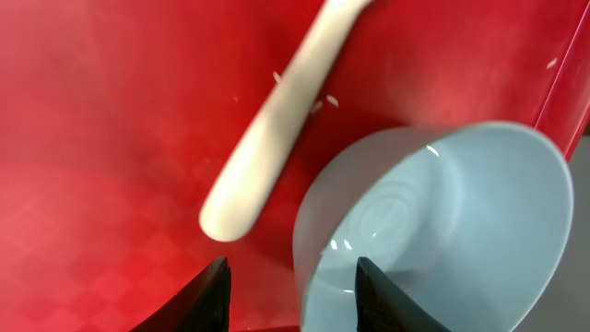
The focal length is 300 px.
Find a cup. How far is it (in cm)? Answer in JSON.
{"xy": [441, 202], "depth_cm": 15.7}
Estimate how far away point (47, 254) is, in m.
0.111
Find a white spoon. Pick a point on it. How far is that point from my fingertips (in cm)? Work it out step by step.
Where the fingertips would meet: at (292, 272), depth ~ 9.5 cm
White spoon: at (244, 183), depth ~ 11.7 cm
Ahead = object depth - fingertip depth = 11.7 - 9.5 = 2.2 cm
Right of the fingertips ~ -1.9 cm
Down from the fingertips ~ -2.7 cm
Total distance = sqrt(ahead**2 + right**2 + down**2) = sqrt(2.2**2 + (-1.9)**2 + (-2.7)**2) = 4.0 cm
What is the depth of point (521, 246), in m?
0.136
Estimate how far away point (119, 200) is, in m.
0.112
